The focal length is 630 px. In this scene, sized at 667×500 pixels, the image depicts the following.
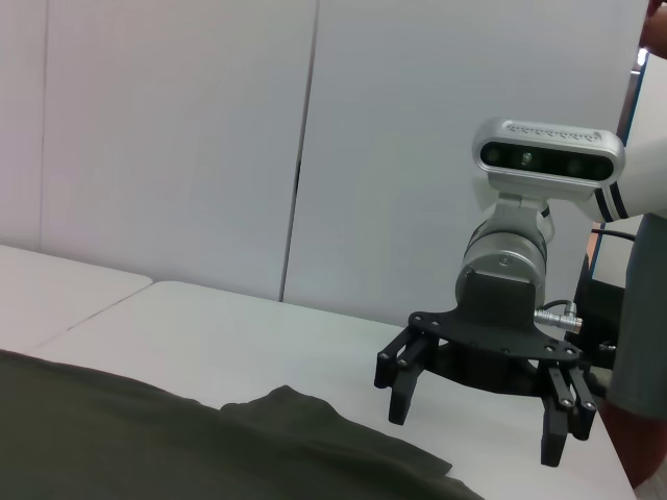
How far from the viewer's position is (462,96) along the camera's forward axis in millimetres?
807

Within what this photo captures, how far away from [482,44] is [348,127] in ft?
0.635

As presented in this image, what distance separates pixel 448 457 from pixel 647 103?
2310 millimetres

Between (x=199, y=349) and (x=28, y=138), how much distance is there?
0.459 m

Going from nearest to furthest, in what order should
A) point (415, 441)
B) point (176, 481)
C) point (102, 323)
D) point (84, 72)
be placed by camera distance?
1. point (176, 481)
2. point (415, 441)
3. point (102, 323)
4. point (84, 72)

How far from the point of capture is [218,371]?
668mm

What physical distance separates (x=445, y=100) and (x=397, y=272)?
0.776ft

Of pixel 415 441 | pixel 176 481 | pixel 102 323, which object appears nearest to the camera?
pixel 176 481

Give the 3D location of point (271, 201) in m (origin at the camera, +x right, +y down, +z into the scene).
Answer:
(-0.077, -0.074, 0.887)

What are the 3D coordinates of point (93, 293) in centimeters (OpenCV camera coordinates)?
(-30.6, 5.2, 83.9)

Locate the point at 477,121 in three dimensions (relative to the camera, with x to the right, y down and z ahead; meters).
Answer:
(0.192, -0.169, 0.811)

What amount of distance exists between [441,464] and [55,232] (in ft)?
2.259

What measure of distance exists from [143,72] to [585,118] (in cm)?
58.2

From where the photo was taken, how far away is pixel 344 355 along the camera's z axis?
2.473 ft

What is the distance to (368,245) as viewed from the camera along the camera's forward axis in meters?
0.875

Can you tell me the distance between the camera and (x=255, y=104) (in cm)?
85.9

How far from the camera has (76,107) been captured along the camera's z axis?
2.986ft

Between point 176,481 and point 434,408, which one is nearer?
point 176,481

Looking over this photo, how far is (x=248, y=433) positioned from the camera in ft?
1.786

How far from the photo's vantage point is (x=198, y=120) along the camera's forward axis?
2.885ft

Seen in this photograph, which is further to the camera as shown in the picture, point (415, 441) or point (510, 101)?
point (510, 101)

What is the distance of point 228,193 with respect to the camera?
89.6 centimetres

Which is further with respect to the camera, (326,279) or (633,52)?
(326,279)
